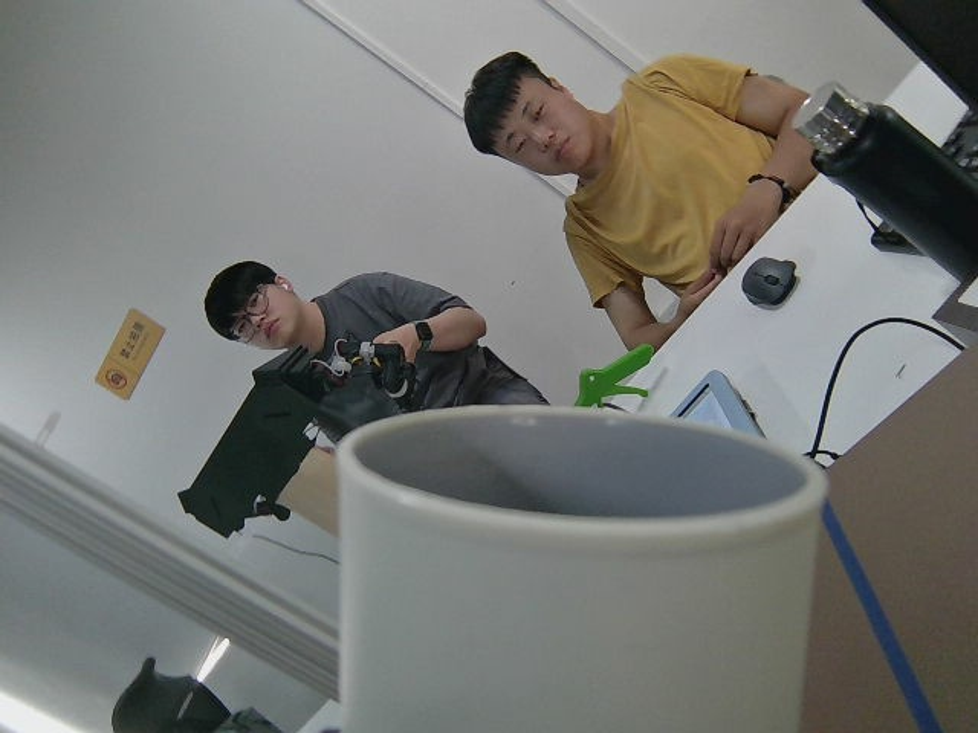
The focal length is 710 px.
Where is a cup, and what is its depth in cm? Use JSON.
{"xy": [561, 568], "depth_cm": 8.7}
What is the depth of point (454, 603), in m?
0.09
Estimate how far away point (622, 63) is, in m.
2.17
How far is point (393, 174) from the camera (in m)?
2.38
